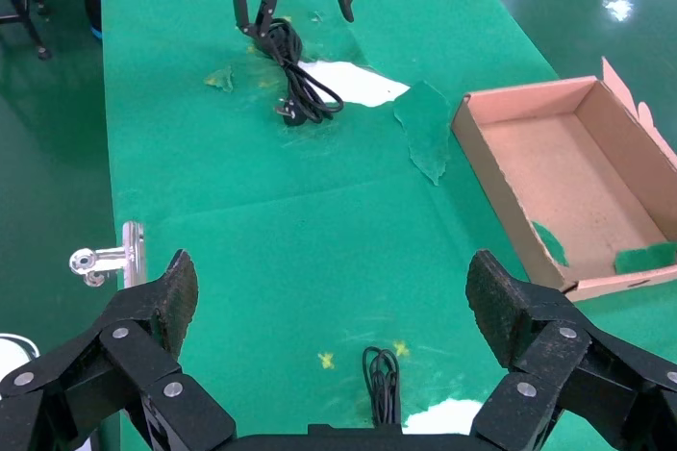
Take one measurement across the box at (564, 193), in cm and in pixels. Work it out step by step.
Physical size ~ 18.9 cm
Opposite edges: (503, 225), (665, 142)
Apparent size = sqrt((665 - 503)**2 + (225 - 142)**2) = 182 px
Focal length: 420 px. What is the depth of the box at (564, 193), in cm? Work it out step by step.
Distance = focal length * physical size / apparent size = 420 * 18.9 / 182 = 43.6 cm
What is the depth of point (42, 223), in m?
1.185
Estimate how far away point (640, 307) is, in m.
0.401
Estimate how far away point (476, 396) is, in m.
0.354
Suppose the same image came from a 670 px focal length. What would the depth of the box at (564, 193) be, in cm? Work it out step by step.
Distance = focal length * physical size / apparent size = 670 * 18.9 / 182 = 69.6 cm
